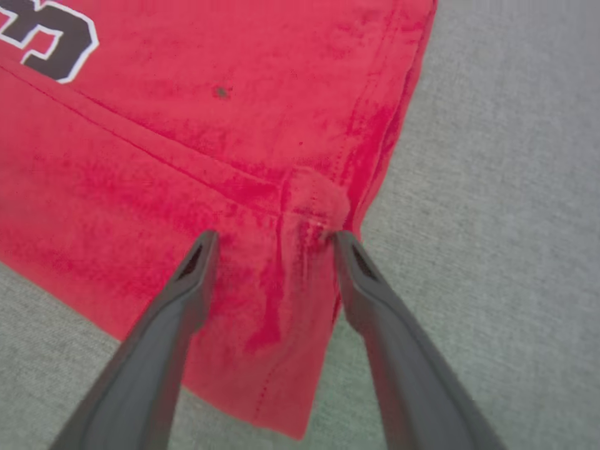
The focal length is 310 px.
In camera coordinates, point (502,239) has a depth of 14.0 cm.
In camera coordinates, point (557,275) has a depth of 14.0 cm.
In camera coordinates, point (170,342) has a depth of 6.9 cm.
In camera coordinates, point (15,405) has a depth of 10.2 cm.
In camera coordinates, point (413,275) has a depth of 13.0 cm.
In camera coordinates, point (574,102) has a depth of 17.0 cm.
